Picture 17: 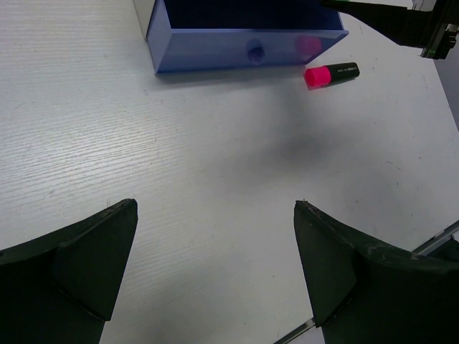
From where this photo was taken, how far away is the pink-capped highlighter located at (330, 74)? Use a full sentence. In this image, the depth of the pink-capped highlighter located at (330, 74) is roughly 0.398 m.
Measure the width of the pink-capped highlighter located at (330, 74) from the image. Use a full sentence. Edge to edge, the pink-capped highlighter located at (330, 74) spans 0.027 m.
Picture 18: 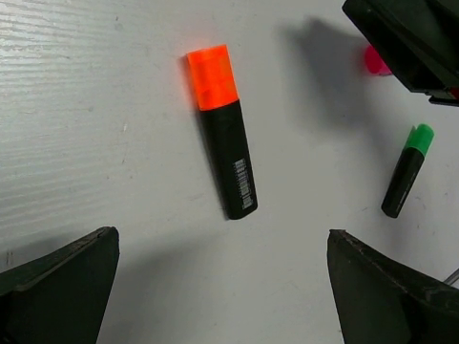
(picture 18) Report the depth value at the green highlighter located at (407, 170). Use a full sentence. The depth at the green highlighter located at (407, 170) is 0.386 m.
